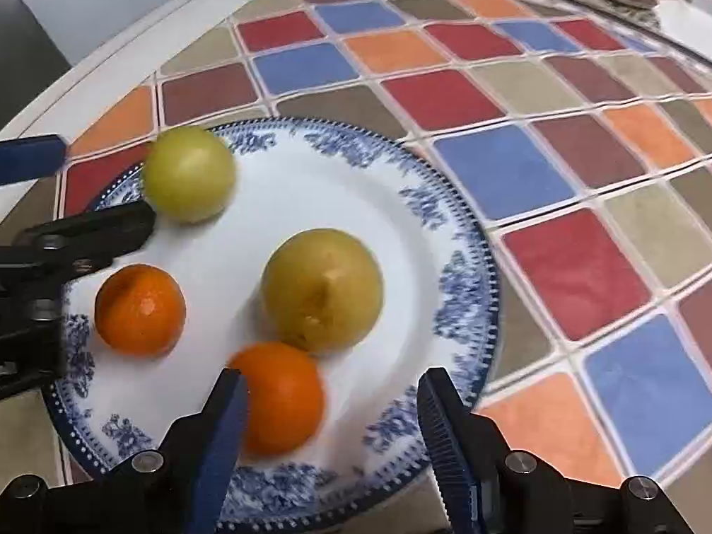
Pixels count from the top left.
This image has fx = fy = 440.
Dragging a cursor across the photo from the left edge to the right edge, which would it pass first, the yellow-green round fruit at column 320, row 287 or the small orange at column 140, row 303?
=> The small orange.
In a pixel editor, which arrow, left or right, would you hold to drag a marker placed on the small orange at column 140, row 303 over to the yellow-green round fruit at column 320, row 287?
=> Right.
